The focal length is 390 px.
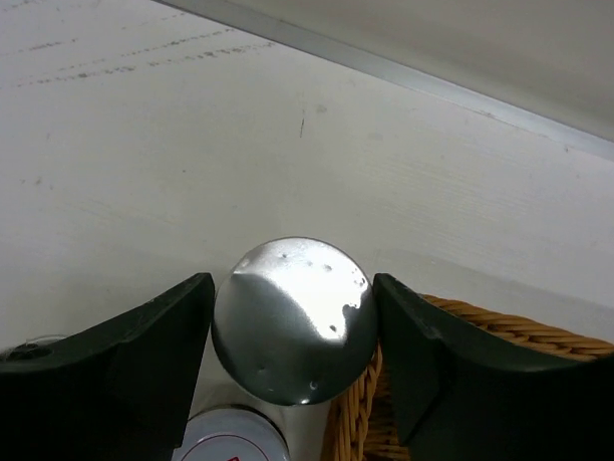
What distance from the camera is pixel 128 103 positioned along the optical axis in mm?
303

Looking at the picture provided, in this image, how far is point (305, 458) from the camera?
256 millimetres

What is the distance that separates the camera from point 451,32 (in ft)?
1.050

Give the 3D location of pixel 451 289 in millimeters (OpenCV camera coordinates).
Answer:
(110, 45, 295)

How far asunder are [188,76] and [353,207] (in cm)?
16.9

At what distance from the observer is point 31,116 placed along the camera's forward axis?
0.293m

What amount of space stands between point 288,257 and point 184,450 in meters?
0.103

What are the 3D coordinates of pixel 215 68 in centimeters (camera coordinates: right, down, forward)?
(-7.4, -13.1, 31.9)

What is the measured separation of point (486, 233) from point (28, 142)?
35.6 centimetres

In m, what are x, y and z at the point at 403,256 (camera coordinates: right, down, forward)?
(0.074, 0.020, 0.297)

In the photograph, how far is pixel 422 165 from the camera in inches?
12.52

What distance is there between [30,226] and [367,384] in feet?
0.829

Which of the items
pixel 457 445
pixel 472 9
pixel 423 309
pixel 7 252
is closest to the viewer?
pixel 457 445

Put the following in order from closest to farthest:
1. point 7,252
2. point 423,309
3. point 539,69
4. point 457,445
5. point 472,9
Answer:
point 457,445
point 423,309
point 7,252
point 472,9
point 539,69

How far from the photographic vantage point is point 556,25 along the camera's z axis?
0.287 meters

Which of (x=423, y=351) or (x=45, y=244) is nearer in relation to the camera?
(x=423, y=351)

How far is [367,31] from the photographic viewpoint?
1.126 ft

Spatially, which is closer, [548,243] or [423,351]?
[423,351]

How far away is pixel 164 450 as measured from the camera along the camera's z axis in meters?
0.101

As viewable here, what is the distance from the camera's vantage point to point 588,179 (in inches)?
13.13

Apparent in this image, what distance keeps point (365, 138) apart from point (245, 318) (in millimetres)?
227

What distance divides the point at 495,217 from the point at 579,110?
0.450 feet

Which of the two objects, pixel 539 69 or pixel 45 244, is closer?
pixel 45 244
